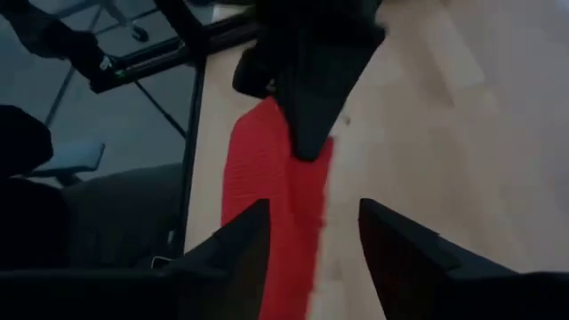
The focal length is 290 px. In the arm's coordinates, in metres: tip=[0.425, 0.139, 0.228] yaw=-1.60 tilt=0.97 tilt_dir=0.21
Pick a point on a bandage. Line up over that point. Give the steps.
Bandage: at (268, 190)
Going straight down, the gripper lands at: (371, 294)
Error right in the image: about -0.027 m
Error up in the image: about 0.020 m
Image right, in the arm's axes = (cos(yaw), sin(yaw)) = (cos(-1.60), sin(-1.60)) = (-0.029, -1.000)
Image up, in the arm's axes = (-sin(yaw), cos(yaw)) = (1.000, -0.029)
Move = error right * image right + error up * image up = -0.027 * (-0.029, -1.000) + 0.020 * (1.000, -0.029) = (0.021, 0.026) m
Target = tip + move = (0.425, 0.139) + (0.021, 0.026) = (0.446, 0.165) m
Length of the move = sqrt(0.021^2 + 0.026^2) = 0.033 m
Lined up before moving (within 0.02 m)? 0.033 >= 0.02, so no
